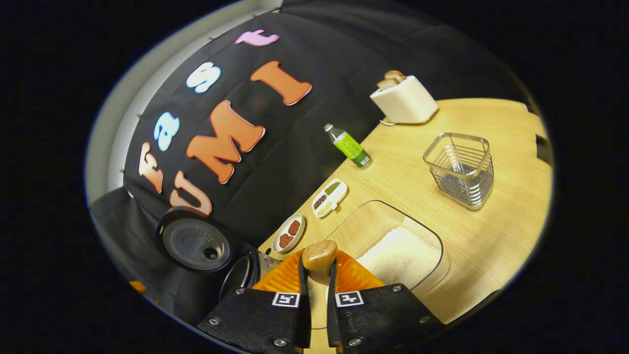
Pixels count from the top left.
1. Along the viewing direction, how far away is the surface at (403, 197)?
Close to 12.5 inches.
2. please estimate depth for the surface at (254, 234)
I'd say 34.4 inches.
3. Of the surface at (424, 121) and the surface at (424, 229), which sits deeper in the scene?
The surface at (424, 121) is farther.
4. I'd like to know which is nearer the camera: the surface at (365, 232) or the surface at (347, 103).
The surface at (365, 232), it seems.
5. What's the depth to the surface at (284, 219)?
34.1 inches from the camera.
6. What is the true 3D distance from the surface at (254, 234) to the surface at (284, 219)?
That's roughly 9.3 inches.
